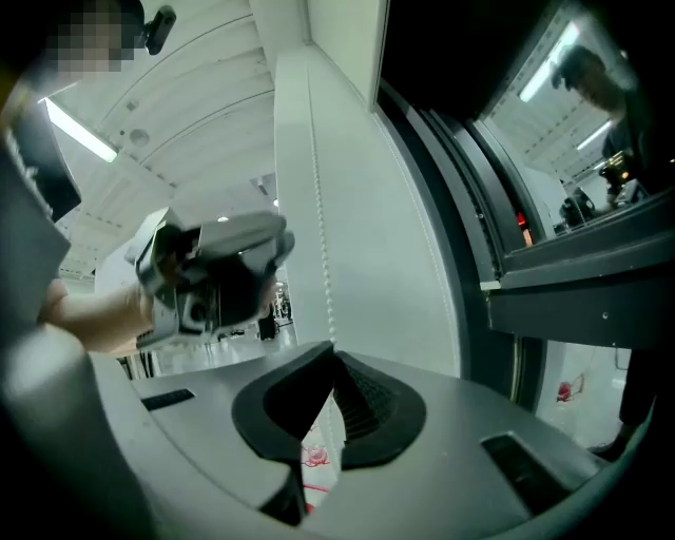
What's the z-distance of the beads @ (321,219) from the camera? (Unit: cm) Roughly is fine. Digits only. 25
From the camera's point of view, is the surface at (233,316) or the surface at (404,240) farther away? surface at (404,240)
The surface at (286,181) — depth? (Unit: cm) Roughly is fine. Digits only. 26
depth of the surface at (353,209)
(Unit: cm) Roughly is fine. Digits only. 25
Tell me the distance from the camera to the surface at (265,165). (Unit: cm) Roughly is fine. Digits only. 149
